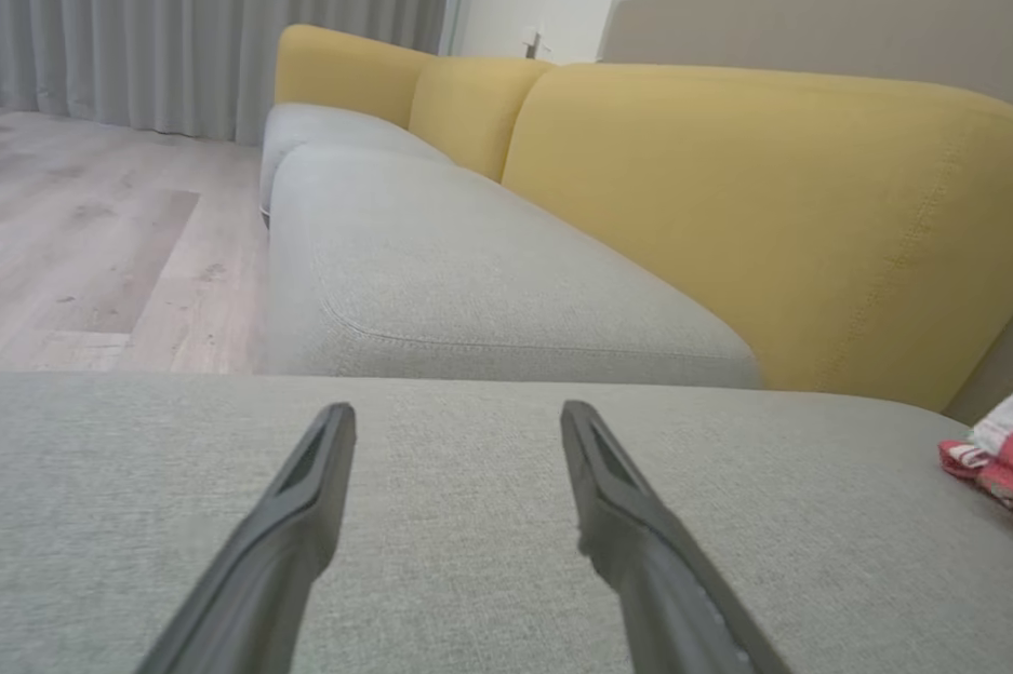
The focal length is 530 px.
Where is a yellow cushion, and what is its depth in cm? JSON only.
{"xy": [841, 203], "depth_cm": 61.4}
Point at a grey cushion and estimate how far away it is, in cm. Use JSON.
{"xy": [5, 508], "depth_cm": 17.6}
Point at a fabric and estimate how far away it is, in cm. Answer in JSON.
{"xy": [434, 281], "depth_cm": 54.3}
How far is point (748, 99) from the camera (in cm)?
75.8
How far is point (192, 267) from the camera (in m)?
1.336
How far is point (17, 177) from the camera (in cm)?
170.5
